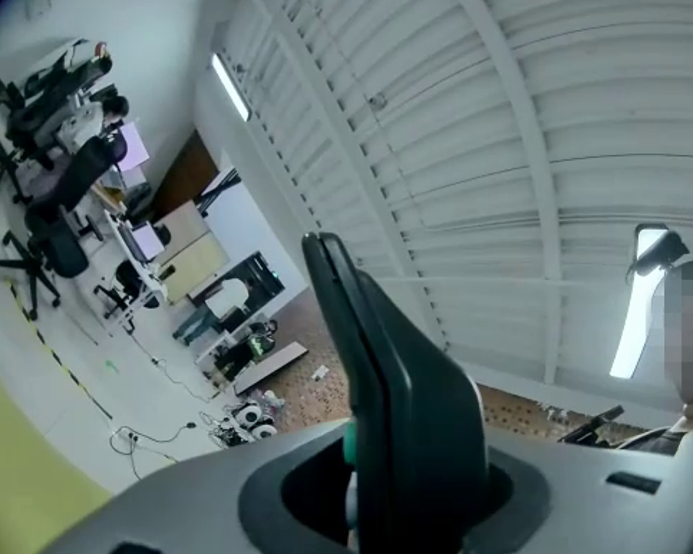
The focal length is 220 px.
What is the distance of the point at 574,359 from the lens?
4.325 ft

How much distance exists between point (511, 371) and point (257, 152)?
181.92 inches

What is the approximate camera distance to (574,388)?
4.074ft

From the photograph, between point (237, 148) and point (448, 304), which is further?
point (237, 148)

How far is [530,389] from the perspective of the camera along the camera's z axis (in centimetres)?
154.6

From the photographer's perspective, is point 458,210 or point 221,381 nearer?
point 458,210

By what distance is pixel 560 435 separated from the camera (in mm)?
1009

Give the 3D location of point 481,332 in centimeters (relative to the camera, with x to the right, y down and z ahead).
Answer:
(157.1, 62.4, 217.7)

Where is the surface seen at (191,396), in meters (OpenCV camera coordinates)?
(-1.971, 1.372, 2.227)

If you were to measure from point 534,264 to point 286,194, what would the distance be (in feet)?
10.612

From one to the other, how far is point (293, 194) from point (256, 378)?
355.6 centimetres

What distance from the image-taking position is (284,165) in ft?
10.438

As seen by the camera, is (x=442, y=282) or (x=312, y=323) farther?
(x=312, y=323)

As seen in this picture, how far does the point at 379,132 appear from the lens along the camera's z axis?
5.909 ft

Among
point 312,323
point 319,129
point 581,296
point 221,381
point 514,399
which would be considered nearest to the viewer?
point 581,296

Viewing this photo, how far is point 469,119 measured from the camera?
1213mm

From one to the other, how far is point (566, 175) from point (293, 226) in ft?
11.553

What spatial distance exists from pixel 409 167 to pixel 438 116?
19.47 inches

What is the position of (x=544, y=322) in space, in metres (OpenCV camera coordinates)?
(1.808, 0.366, 1.470)

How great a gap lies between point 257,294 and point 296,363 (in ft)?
14.204

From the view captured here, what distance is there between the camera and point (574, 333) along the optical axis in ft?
4.098

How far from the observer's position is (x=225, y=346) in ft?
12.308

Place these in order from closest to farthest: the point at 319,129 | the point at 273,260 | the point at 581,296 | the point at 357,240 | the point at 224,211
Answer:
the point at 581,296 → the point at 319,129 → the point at 357,240 → the point at 224,211 → the point at 273,260
